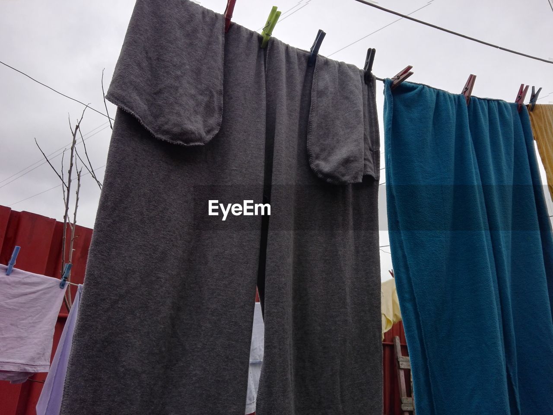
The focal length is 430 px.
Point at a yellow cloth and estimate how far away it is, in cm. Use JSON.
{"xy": [389, 305], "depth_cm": 173.2}
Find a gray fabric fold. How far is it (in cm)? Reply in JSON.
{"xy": [342, 124], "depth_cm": 73.7}
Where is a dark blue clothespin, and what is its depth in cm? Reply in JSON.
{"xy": [316, 47], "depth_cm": 75.3}
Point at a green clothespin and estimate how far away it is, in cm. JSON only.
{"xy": [270, 26], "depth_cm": 70.6}
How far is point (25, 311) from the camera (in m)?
1.052
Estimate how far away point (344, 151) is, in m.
0.704
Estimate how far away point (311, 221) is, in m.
0.684
